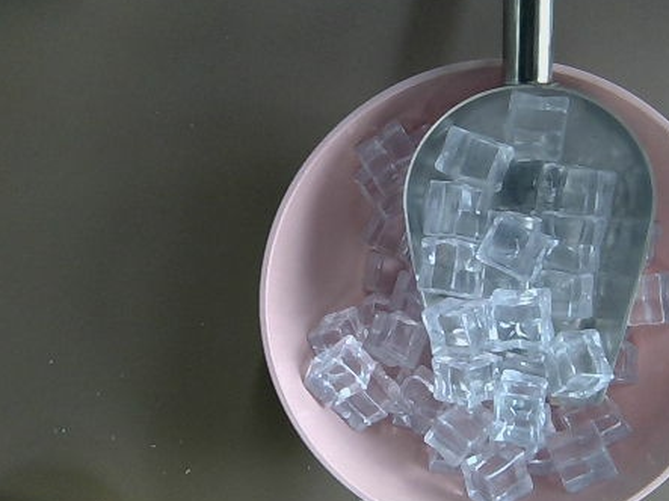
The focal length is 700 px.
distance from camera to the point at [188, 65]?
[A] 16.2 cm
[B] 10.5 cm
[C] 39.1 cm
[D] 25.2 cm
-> [C]
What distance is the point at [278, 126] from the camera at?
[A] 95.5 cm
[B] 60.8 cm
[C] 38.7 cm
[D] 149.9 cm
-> [C]
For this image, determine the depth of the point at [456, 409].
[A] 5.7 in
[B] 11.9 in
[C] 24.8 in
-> [B]
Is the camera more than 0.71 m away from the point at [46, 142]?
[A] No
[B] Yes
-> [A]
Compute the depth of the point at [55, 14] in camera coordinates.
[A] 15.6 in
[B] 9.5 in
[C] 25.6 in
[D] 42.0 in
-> [A]
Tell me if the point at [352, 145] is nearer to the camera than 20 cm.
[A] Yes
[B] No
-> [B]
